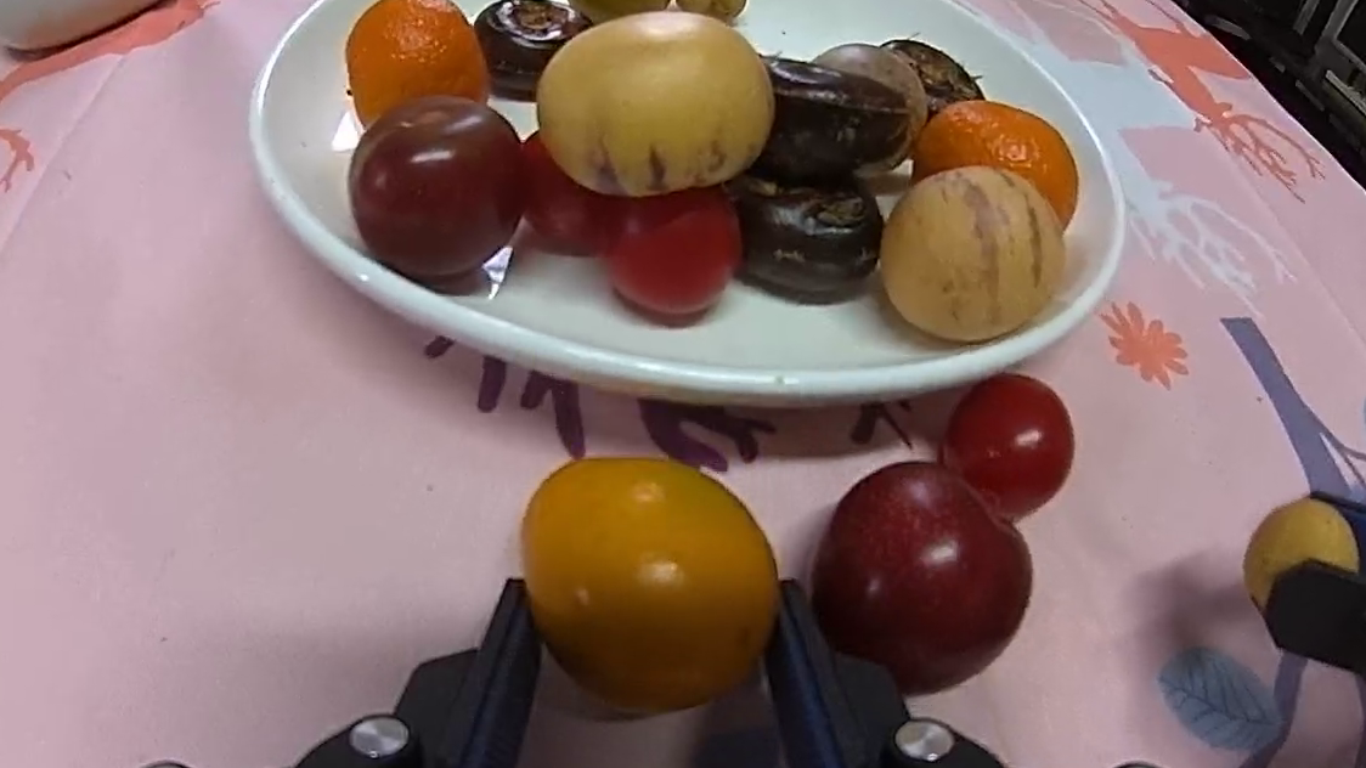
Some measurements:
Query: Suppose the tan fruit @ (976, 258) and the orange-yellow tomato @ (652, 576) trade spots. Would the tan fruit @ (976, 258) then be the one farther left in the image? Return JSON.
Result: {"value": "yes"}
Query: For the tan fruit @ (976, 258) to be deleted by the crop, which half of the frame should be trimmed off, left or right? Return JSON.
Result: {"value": "right"}
